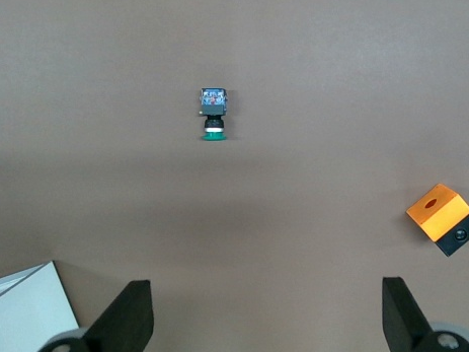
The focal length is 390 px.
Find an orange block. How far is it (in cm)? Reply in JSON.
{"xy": [440, 209], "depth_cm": 56.6}
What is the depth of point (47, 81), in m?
0.615
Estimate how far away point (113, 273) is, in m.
0.654
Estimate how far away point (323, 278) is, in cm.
65.7
